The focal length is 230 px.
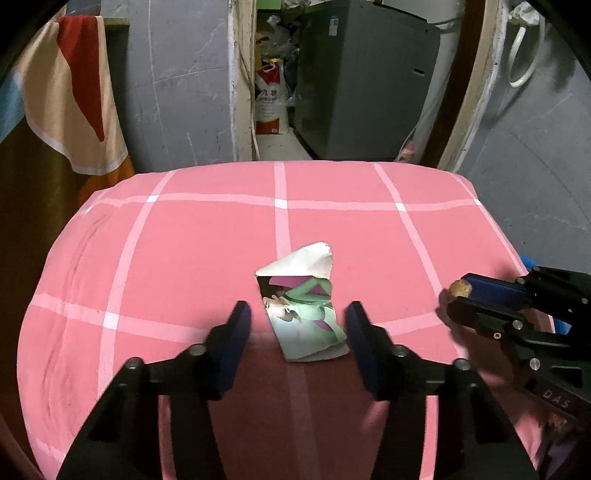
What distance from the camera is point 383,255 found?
15.3cm

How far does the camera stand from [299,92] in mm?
1062

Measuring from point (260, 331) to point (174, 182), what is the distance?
14.6 centimetres

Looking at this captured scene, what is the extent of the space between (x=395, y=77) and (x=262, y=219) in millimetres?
969

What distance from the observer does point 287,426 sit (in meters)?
0.083

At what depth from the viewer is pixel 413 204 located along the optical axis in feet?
0.626

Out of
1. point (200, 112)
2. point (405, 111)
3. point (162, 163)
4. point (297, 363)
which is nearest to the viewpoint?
point (297, 363)

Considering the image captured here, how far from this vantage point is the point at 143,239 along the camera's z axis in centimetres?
12.8

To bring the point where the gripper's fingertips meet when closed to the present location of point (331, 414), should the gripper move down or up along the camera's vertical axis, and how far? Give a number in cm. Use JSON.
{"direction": "down", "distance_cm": 4.6}

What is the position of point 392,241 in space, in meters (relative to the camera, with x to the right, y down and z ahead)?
(0.073, -0.006, 0.162)

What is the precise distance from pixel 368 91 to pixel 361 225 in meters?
0.863

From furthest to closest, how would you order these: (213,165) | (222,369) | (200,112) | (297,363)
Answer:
(200,112) > (213,165) > (297,363) > (222,369)

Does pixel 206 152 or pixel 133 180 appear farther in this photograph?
pixel 206 152

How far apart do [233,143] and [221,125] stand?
0.183ft

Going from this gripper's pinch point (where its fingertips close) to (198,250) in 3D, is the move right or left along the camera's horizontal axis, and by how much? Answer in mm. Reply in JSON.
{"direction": "left", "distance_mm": 62}

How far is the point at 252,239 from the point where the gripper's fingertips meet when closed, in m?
0.054

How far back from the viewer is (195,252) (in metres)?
0.133

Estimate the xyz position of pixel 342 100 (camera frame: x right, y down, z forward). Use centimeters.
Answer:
(17.9, -58.3, 74.3)

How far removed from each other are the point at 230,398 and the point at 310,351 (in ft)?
0.157

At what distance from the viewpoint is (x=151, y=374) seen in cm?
6.1

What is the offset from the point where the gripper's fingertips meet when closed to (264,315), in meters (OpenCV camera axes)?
(-0.018, 0.002, -0.011)

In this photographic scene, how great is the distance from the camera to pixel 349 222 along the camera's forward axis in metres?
0.170

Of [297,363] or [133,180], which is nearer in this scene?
[297,363]

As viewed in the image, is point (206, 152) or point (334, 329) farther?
point (206, 152)

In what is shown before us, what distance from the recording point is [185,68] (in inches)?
11.71

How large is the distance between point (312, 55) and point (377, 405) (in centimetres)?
121.5

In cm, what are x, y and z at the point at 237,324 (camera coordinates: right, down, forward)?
(-2.6, 3.3, 9.2)
